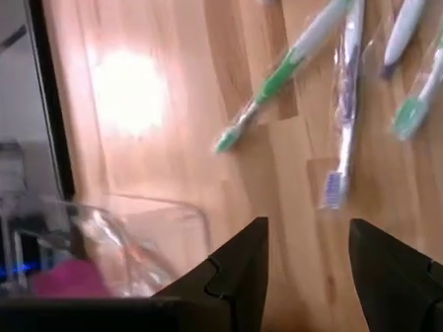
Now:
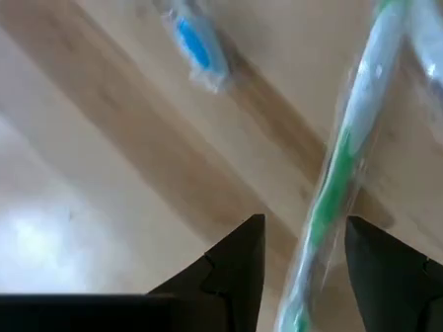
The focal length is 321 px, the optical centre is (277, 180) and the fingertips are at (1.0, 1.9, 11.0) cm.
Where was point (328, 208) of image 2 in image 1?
[270, 85]
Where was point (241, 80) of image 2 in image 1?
[272, 3]
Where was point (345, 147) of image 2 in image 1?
[290, 56]
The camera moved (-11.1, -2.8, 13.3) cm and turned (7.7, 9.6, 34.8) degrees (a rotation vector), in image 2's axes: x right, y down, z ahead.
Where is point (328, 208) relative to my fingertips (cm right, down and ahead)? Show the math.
In image 1: (270, 85)
Lens distortion: small
With the camera's turn undone = (270, 85) rotated by (-7.7, -9.6, -34.8) degrees = (179, 163)
Parallax in x = 179 - 328 = -149 px
Pixels from centre = 179 - 277 = -98 px
Depth = (focal length * move right - pixels from centre * move ahead) / parallax = (321 * (-11.1) - (-98) * 13.3) / (-149) = (-3563.1 - (-1303.4)) / (-149) = -2259.7 / (-149) = 15.2 cm
Right of the camera = (x - centre x) * depth / focal length = (328 - 277) * 15.2 / 321 = 2.4 cm
Down from the camera = (y - centre y) * depth / focal length = (208 - 180) * 15.2 / 321 = 1.3 cm
Offset = (right, down, depth) - fingertips = (2.4, 1.3, 15.2) - (1.0, 1.9, 11.0) = (1.4, -0.6, 4.2) cm
Is that point where the fingertips would close? no
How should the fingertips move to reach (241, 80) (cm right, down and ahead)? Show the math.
In image 1: (272, 3)
Lens distortion: small
With the camera's turn undone = (272, 3) rotated by (-7.7, -9.6, -34.8) degrees = (136, 96)
Parallax in x = 136 - 241 = -105 px
Pixels from centre = 136 - 277 = -141 px
Depth = (focal length * move right - pixels from centre * move ahead) / parallax = (321 * (-11.1) - (-141) * 13.3) / (-105) = (-3563.1 - (-1875.3)) / (-105) = -1687.8 / (-105) = 16.1 cm
Right of the camera = (x - centre x) * depth / focal length = (241 - 277) * 16.1 / 321 = -1.8 cm
Down from the camera = (y - centre y) * depth / focal length = (80 - 180) * 16.1 / 321 = -5.0 cm
Offset = (right, down, depth) - fingertips = (-1.8, -5.0, 16.1) - (1.0, 1.9, 11.0) = (-2.8, -6.9, 5.1) cm
Is that point where the fingertips would close? no
